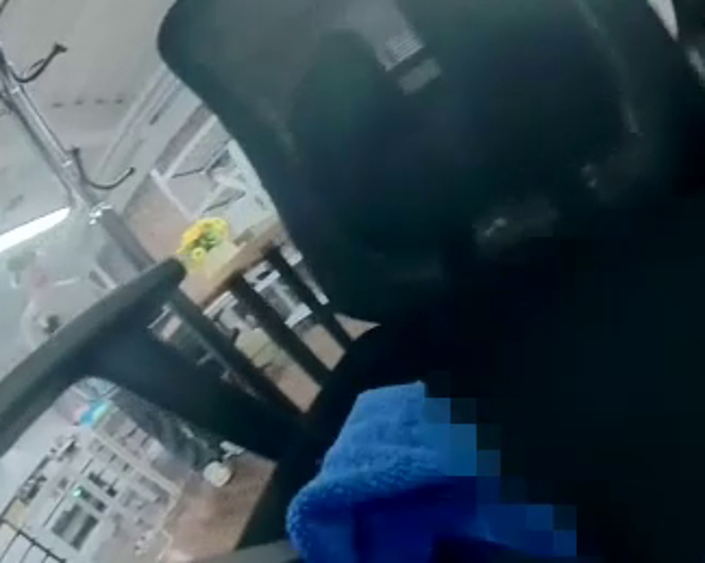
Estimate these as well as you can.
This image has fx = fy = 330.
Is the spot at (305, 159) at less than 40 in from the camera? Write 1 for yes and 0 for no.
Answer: 1
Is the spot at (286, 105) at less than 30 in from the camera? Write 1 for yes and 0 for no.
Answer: 1
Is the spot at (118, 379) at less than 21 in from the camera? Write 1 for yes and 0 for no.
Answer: 1
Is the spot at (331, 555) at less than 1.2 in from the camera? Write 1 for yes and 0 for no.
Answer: 0
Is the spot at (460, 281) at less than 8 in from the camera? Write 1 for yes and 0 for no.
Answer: 0
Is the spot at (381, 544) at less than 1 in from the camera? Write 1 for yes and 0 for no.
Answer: 0
